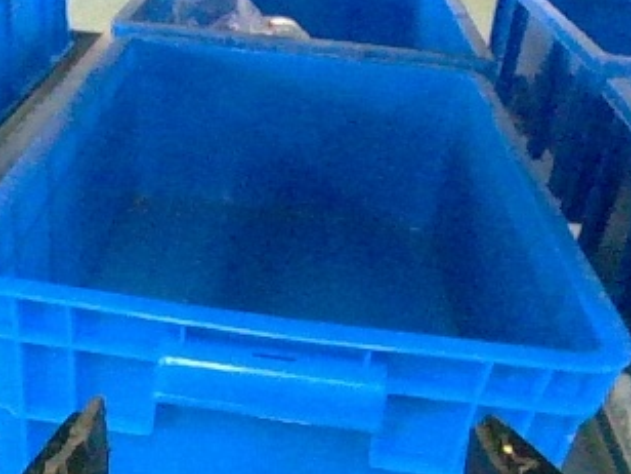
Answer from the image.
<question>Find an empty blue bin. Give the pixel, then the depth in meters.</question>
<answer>(293, 237), 0.757 m</answer>
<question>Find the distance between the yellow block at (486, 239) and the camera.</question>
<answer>not in the image</answer>
